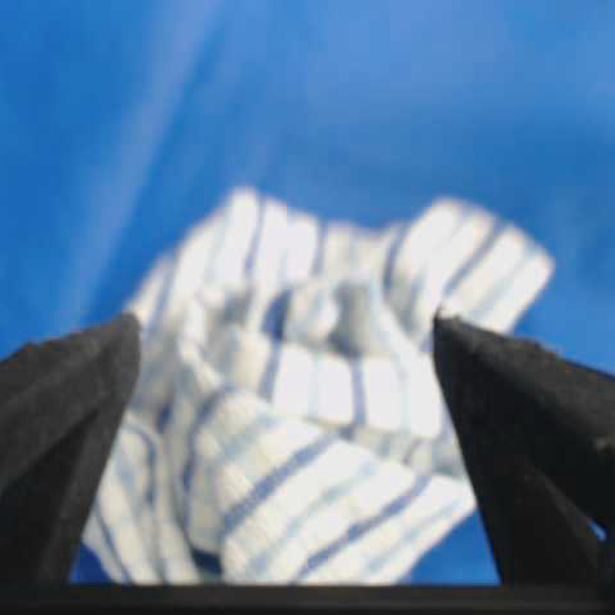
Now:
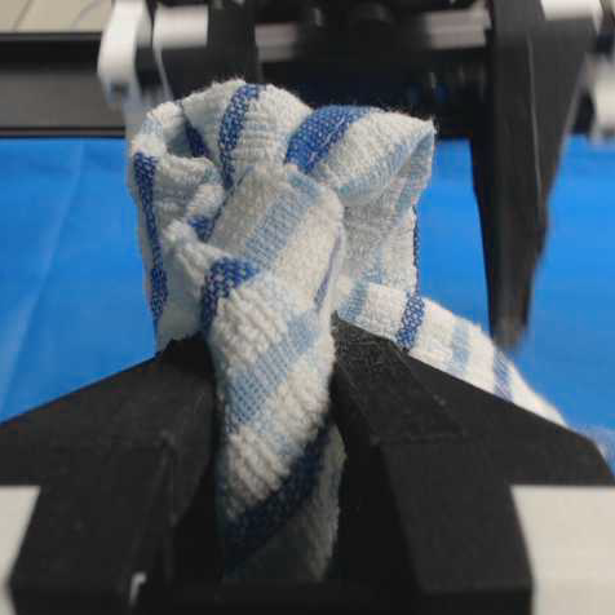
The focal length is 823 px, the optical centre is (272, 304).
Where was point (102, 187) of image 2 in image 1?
out of view
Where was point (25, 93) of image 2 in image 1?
out of view
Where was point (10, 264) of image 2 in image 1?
out of view
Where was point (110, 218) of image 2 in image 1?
out of view
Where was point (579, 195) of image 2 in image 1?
out of view
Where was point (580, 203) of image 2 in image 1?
out of view
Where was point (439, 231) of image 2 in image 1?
out of view
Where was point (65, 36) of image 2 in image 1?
out of view
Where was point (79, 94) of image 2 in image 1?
out of view
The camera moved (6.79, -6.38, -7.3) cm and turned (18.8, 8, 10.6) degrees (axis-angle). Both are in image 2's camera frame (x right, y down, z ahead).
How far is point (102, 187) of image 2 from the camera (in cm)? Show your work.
Same point in image 1: out of view, so can't triangulate
Depth by eye ≈ 64.8 cm
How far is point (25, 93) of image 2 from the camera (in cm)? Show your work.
Same point in image 1: out of view, so can't triangulate
Depth by eye ≈ 77.9 cm
